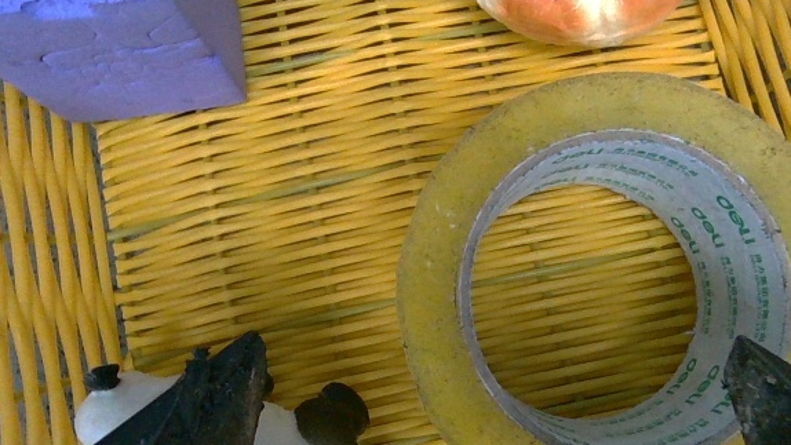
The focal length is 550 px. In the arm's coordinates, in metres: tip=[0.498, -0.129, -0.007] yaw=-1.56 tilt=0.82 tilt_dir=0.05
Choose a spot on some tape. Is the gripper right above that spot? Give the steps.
Tape: at (438, 328)
Going straight down, the gripper lands at: (486, 367)
Error right in the picture ≈ -0.011 m
Error up in the picture ≈ 0.008 m
Picture right, in the arm's axes = (cos(yaw), sin(yaw)) = (cos(-1.56), sin(-1.56)) = (0.011, -1.000)
Picture up, in the arm's axes = (-sin(yaw), cos(yaw)) = (1.000, 0.011)
Move = error right · picture right + error up · picture up = -0.011 · (0.011, -1.000) + 0.008 · (1.000, 0.011) = (0.008, 0.011) m
Target = tip + move = (0.498, -0.129) + (0.008, 0.011) = (0.506, -0.118) m
Length of the move = √(0.008² + 0.011²) = 0.014 m
Lined up (within 0.02 m)? 0.014 < 0.02, so yes
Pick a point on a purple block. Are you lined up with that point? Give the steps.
Purple block: at (110, 10)
Going straight down, the gripper lands at: (486, 367)
Error right in the picture ≈ -0.089 m
Error up in the picture ≈ 0.079 m
Picture right, in the arm's axes = (cos(yaw), sin(yaw)) = (cos(-1.56), sin(-1.56)) = (0.011, -1.000)
Picture up, in the arm's axes = (-sin(yaw), cos(yaw)) = (1.000, 0.011)
Move = error right · picture right + error up · picture up = -0.089 · (0.011, -1.000) + 0.079 · (1.000, 0.011) = (0.078, 0.090) m
Target = tip + move = (0.498, -0.129) + (0.078, 0.090) = (0.576, -0.039) m
Length of the move = √(0.078² + 0.090²) = 0.119 m
Lined up (within 0.02 m)? 0.119 ≥ 0.02, so no
